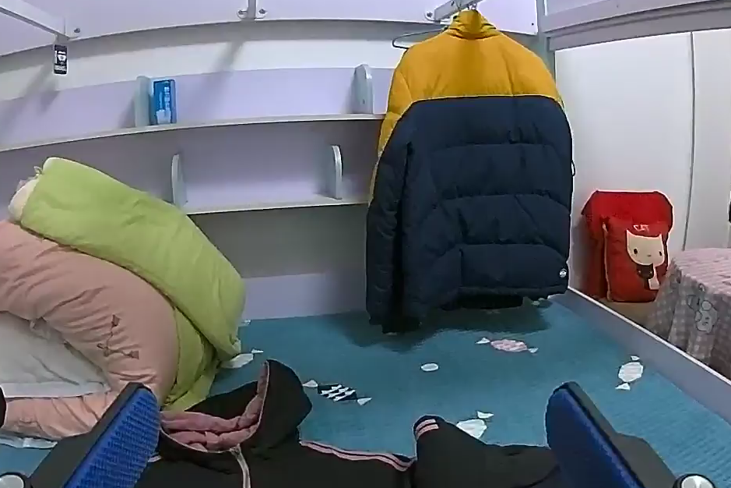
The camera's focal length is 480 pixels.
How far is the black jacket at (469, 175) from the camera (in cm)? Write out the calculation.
Actual size ≈ 52.9 cm
Opposite edges: (469, 97), (469, 298)
Apparent size = 298 − 97 = 201 px
Depth = focal length × actual size / apparent size = 480 × 52.9 / 201 = 126.3 cm
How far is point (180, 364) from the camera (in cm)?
96.0
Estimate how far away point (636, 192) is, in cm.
160.9
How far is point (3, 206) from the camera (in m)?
1.21
